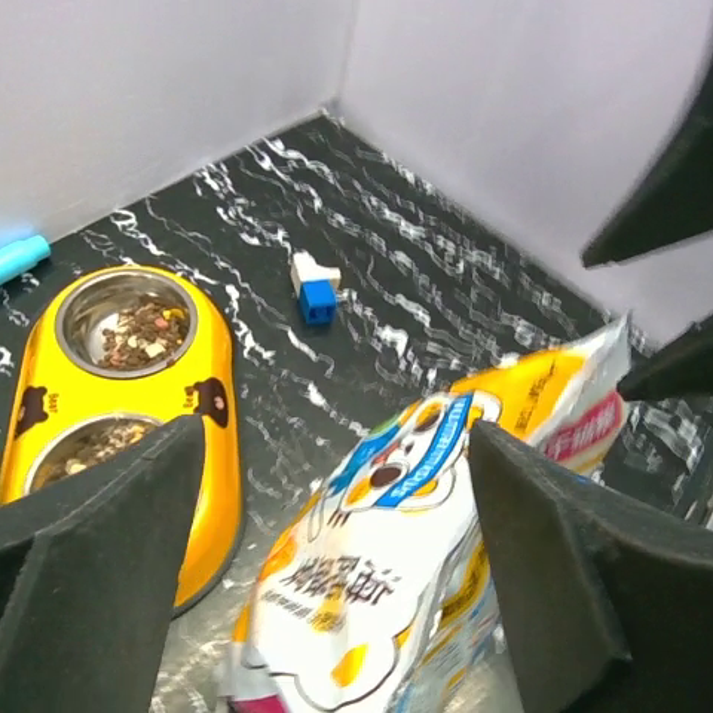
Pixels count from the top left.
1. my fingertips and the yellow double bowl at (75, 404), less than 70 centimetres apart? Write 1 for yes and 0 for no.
1
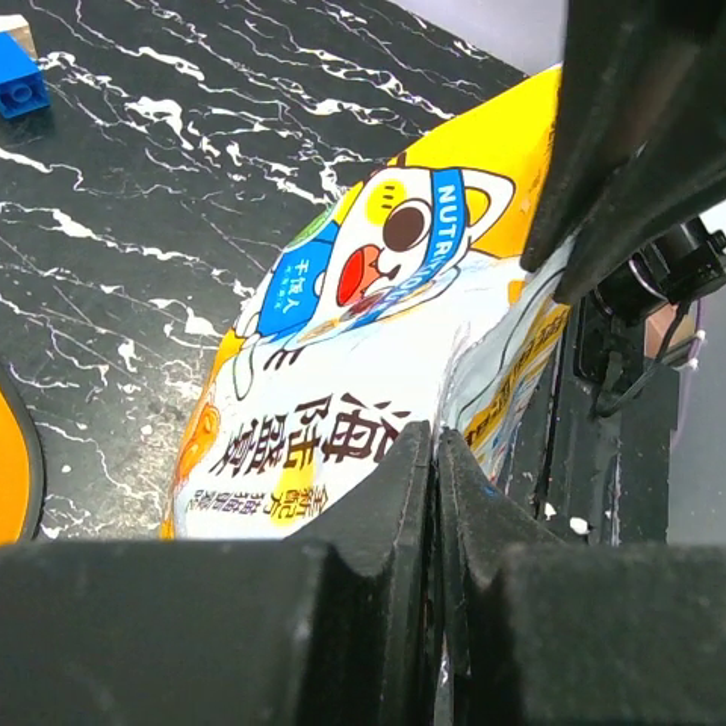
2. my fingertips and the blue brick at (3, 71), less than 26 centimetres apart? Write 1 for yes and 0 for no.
0
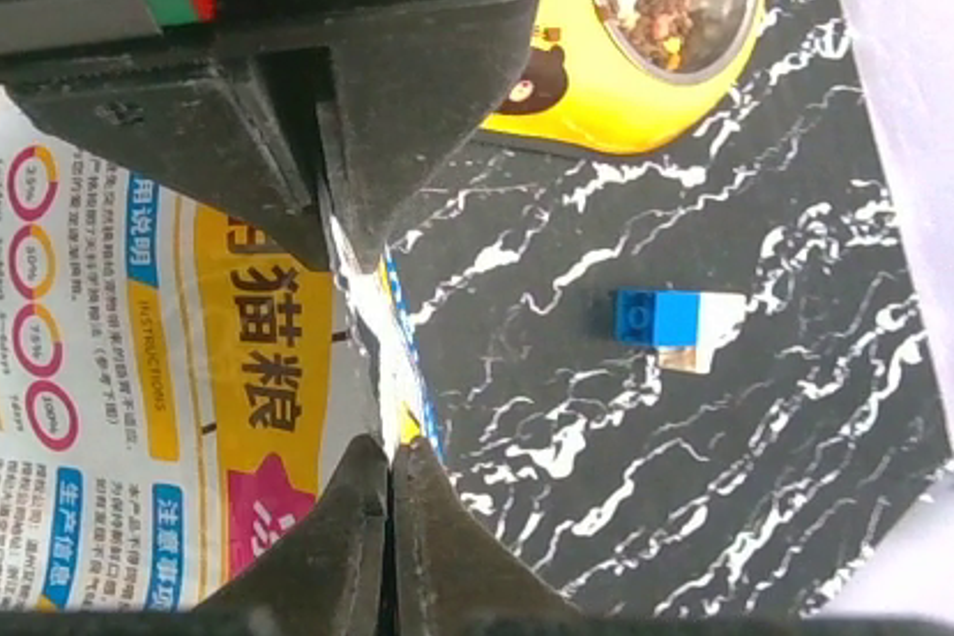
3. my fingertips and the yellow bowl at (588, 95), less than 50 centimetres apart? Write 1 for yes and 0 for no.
1
